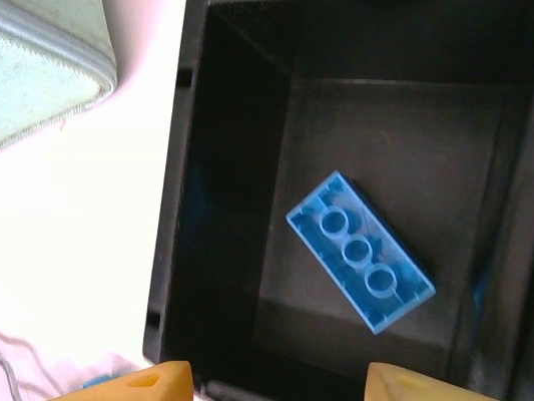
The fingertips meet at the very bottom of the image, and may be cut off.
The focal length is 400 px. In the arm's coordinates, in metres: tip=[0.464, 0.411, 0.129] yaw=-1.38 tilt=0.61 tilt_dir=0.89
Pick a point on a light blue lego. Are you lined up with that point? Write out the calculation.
Light blue lego: pixel (361, 251)
Where the gripper would land if lowered straight down: (356, 318)
Gap right in the image ≈ 0.000 m
Gap up in the image ≈ 0.028 m
Image right, in the arm's axes = (cos(yaw), sin(yaw)) = (cos(-1.38), sin(-1.38)) = (0.190, -0.982)
Image up, in the arm's axes = (-sin(yaw), cos(yaw)) = (0.982, 0.190)
Move = gap right × image right + gap up × image up = 0.000 × (0.190, -0.982) + 0.028 × (0.982, 0.190) = (0.027, 0.005) m
New position = tip + move = (0.464, 0.411) + (0.027, 0.005) = (0.491, 0.416) m
Length of the move = √(0.027² + 0.005²) = 0.027 m
Lined up (within 0.02 m)? 0.027 ≥ 0.02, so no
